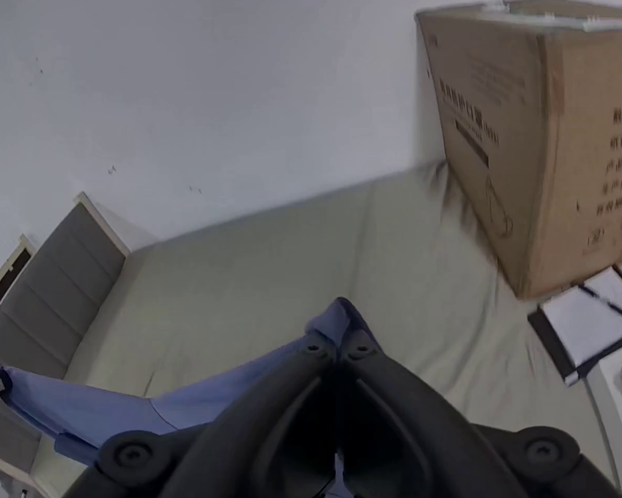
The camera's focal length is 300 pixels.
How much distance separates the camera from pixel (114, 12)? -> 24.3 inches
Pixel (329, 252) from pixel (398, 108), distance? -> 20.0 inches
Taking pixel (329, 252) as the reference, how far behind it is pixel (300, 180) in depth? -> 8.7 inches
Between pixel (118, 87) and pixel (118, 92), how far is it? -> 0.8 inches
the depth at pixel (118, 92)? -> 32.3 inches
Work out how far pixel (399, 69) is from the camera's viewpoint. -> 29.5 inches
